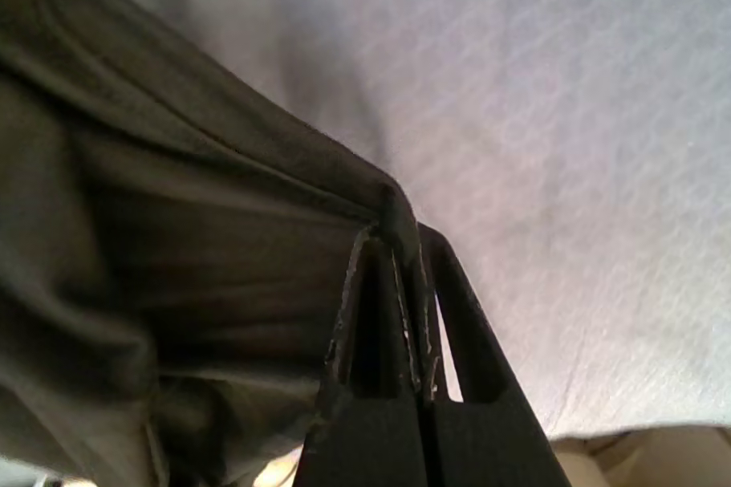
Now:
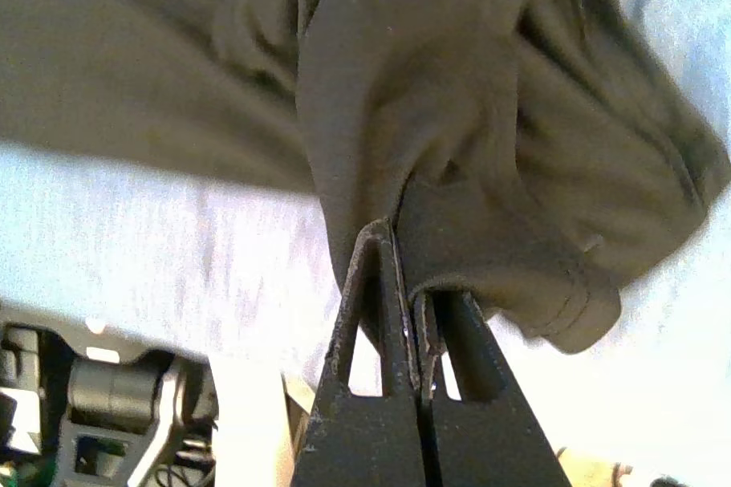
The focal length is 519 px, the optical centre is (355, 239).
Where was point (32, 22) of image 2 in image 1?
out of view
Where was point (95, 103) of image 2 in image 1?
out of view
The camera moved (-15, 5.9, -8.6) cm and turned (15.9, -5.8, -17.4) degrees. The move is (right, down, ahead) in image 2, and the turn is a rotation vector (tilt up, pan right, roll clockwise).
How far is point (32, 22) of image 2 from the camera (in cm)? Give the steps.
Match in image 1: out of view, so can't triangulate
Estimated depth ≈ 21.6 cm
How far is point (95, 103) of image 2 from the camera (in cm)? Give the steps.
Match in image 1: out of view, so can't triangulate
Estimated depth ≈ 22.5 cm
